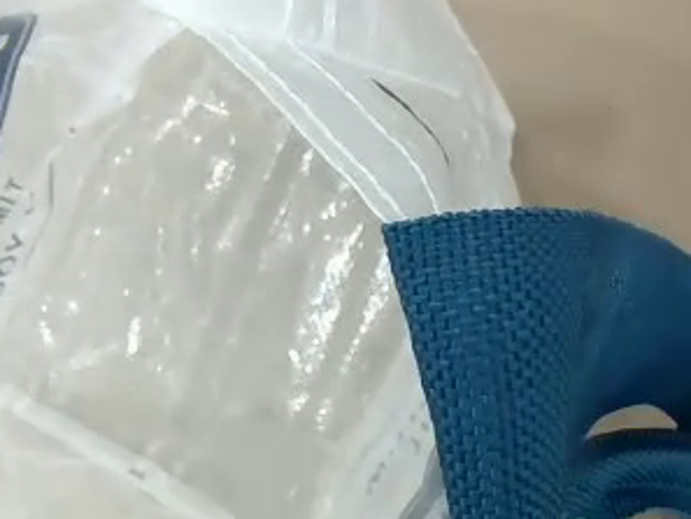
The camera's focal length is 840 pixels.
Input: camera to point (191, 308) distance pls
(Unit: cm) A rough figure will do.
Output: 39 centimetres
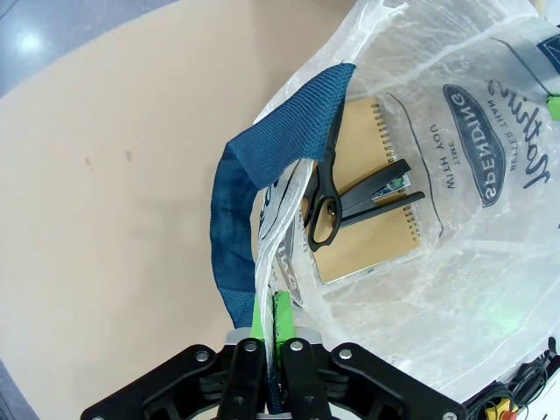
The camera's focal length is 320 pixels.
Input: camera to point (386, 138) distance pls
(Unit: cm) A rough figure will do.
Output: 38 centimetres
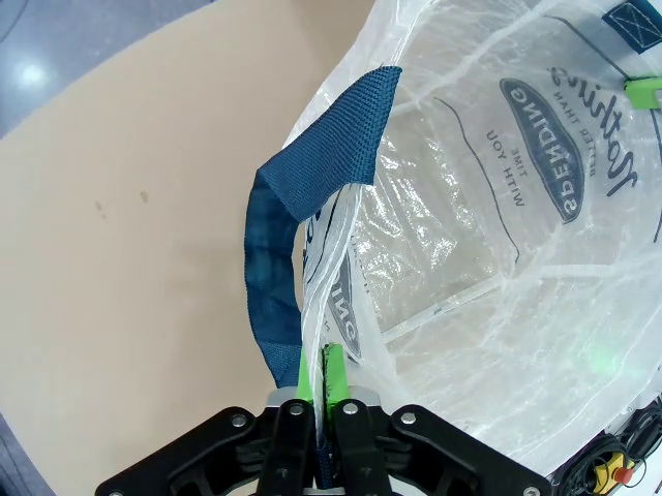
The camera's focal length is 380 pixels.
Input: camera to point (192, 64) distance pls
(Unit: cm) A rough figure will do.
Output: 37 centimetres
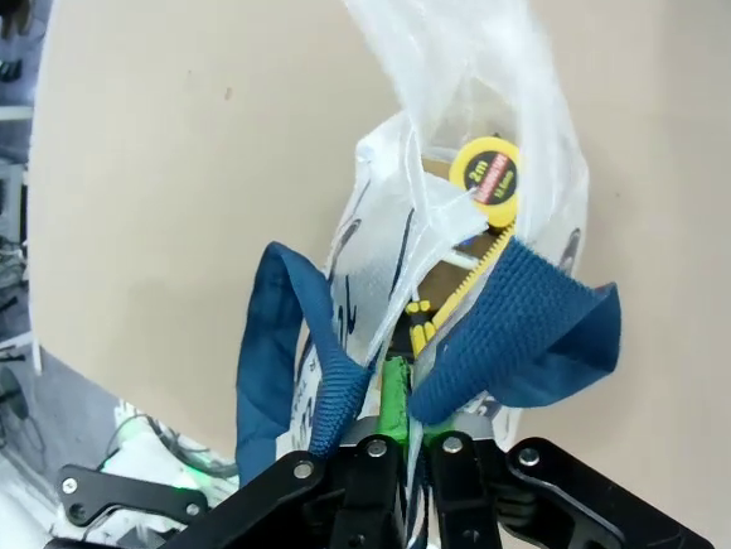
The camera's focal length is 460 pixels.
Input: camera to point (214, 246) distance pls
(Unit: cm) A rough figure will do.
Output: 44 centimetres
